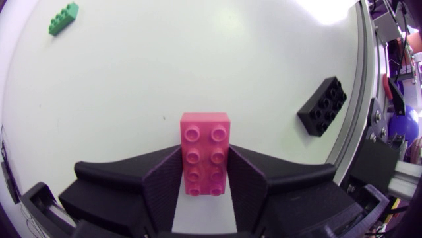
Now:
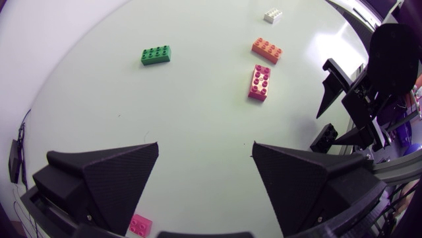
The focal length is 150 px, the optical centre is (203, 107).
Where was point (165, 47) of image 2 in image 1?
[69, 5]
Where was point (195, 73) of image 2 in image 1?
[97, 21]
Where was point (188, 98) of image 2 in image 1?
[87, 60]
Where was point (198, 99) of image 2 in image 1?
[97, 57]
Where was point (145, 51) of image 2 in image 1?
[52, 20]
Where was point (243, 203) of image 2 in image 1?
[182, 209]
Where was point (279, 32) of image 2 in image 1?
out of view
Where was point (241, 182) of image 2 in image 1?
hidden
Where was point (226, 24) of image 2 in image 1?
out of view
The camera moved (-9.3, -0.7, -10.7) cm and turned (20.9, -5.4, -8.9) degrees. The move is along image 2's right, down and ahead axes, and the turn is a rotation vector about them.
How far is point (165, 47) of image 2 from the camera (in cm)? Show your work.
In image 1: (69, 5)
Lens distortion: too large to triangulate
Depth by eye ≈ 29.7 cm
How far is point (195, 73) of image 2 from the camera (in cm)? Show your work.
In image 1: (97, 21)
Lens distortion: too large to triangulate
Depth by eye ≈ 28.8 cm
